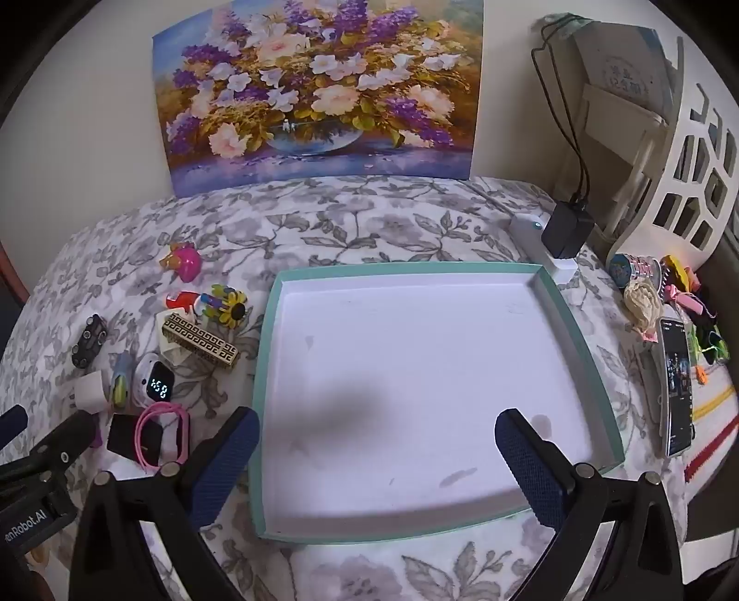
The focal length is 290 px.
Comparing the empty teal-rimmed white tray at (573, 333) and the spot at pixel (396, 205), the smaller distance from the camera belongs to the empty teal-rimmed white tray at (573, 333).
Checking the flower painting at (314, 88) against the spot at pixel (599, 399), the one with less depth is the spot at pixel (599, 399).
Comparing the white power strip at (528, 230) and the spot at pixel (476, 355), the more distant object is the white power strip at (528, 230).
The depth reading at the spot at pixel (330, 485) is 179 mm.
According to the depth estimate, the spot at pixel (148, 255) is 336 mm from the camera.
